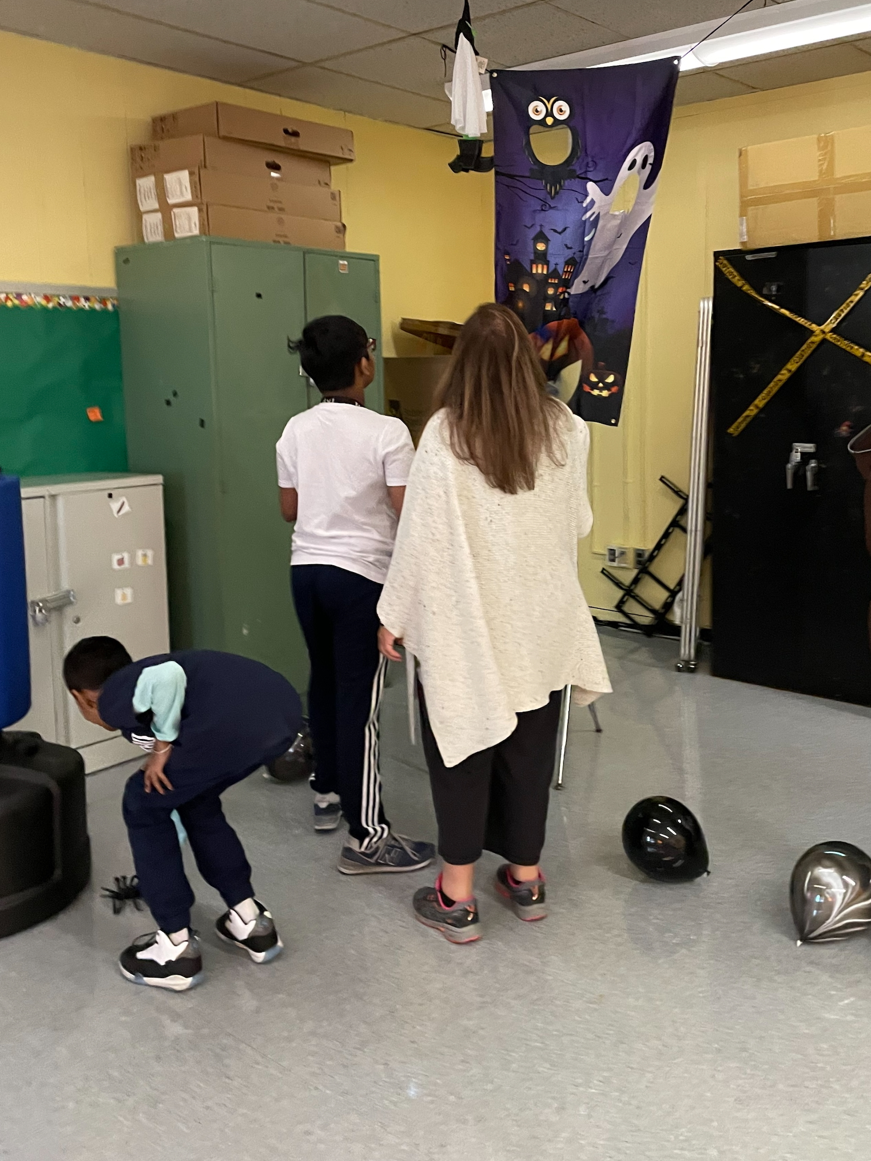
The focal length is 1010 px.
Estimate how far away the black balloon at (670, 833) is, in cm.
270.3
